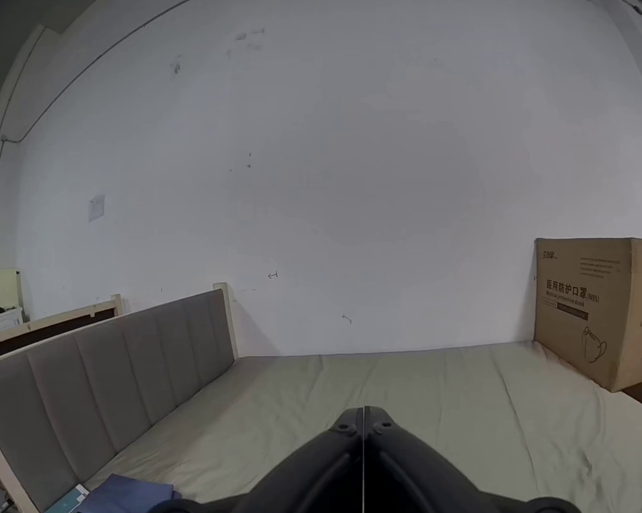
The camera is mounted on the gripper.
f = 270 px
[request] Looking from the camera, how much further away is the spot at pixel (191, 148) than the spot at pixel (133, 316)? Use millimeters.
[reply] 640
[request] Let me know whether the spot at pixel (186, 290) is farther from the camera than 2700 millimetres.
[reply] No
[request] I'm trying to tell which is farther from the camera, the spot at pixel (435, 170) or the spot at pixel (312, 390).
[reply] spot at pixel (435, 170)
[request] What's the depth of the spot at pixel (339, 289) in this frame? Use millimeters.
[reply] 1213
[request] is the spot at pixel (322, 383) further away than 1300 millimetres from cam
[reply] No
